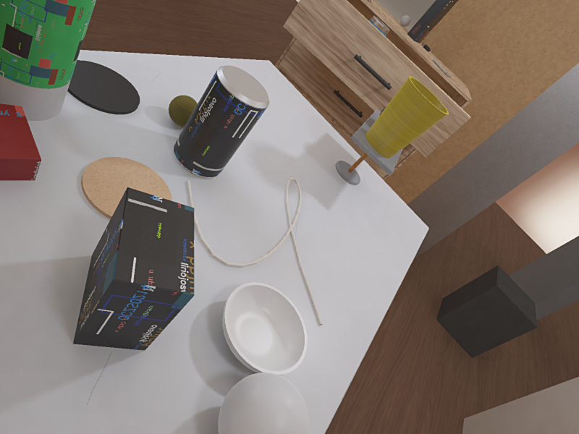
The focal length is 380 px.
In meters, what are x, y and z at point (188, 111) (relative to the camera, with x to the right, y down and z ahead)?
(-0.128, -0.133, 0.480)

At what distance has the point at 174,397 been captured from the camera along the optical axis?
287mm

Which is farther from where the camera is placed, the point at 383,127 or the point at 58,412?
the point at 383,127

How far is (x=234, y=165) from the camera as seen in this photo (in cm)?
52.3

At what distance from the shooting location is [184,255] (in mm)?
260

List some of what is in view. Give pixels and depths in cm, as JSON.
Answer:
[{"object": "ball", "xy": [182, 109], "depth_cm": 47.7}, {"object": "coaster", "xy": [114, 180], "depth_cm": 37.7}, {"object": "cup", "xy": [405, 118], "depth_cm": 55.2}]

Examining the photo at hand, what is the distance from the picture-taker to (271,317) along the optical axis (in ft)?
1.26

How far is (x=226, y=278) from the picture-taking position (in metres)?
0.39

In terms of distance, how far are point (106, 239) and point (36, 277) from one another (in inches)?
2.43

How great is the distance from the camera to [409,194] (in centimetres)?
167.0

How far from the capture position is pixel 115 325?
259mm

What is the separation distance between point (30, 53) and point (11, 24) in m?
0.02

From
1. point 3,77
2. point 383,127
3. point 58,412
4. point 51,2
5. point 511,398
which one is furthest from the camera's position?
point 511,398

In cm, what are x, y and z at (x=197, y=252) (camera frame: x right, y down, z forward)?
(-9.4, 3.7, 38.8)

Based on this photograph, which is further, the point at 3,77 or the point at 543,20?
the point at 543,20

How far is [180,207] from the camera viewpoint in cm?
28.6

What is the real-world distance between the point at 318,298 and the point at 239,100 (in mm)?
244

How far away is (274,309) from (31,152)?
258 millimetres
